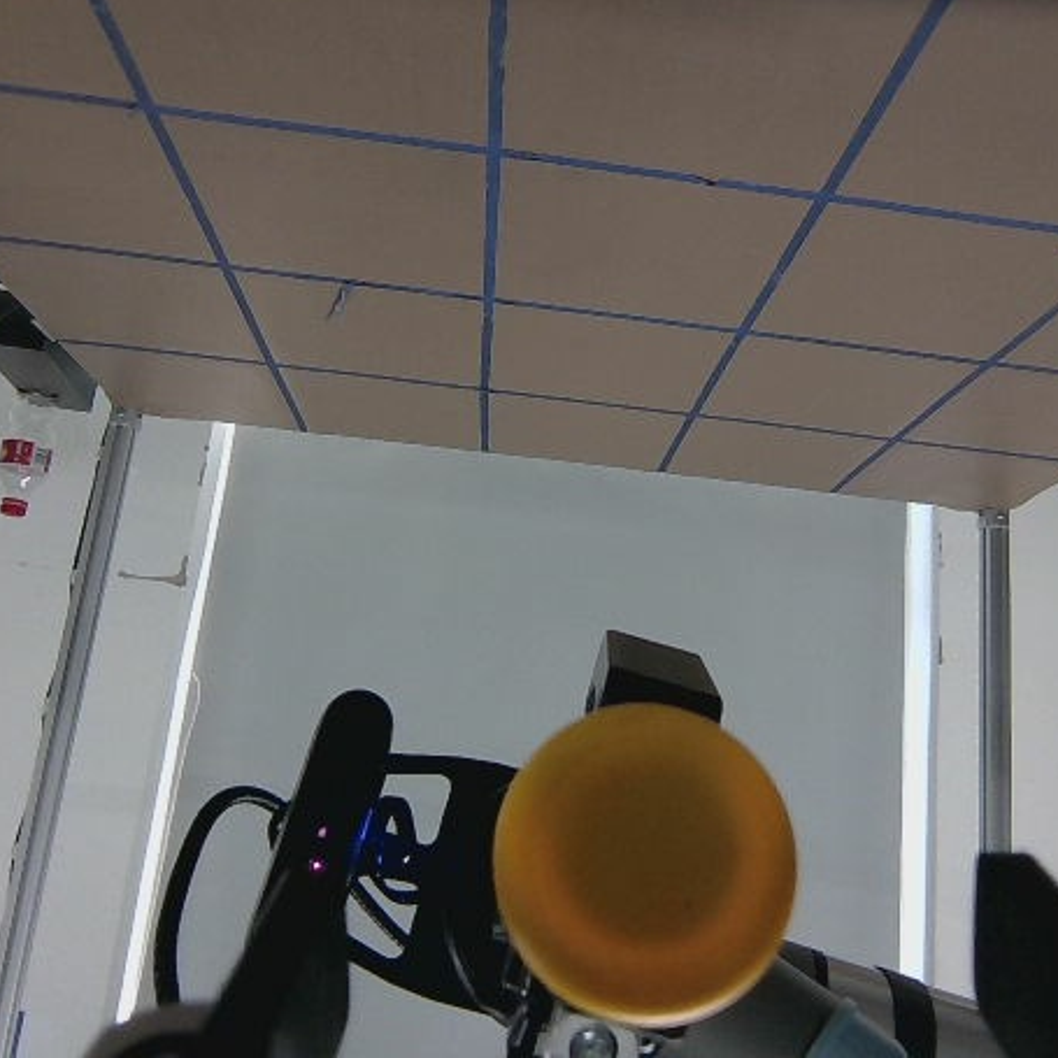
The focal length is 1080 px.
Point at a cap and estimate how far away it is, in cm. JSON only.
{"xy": [645, 861], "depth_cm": 16.6}
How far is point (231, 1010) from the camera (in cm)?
11.2
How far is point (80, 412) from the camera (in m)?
1.489
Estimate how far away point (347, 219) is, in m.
0.871
